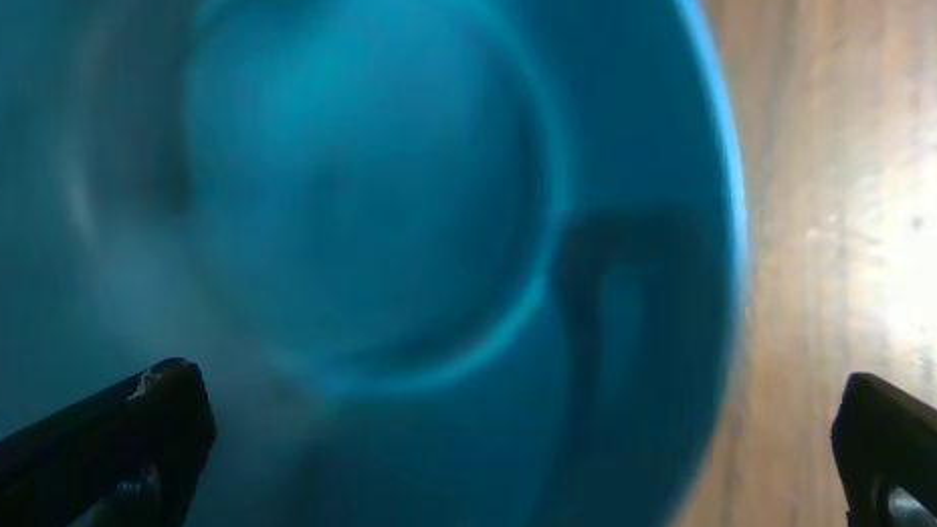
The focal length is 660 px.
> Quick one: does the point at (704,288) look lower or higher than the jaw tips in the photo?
higher
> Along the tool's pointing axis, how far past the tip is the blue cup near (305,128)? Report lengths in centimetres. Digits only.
7.1
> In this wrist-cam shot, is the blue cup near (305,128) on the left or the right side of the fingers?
left
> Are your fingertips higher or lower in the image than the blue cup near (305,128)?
lower
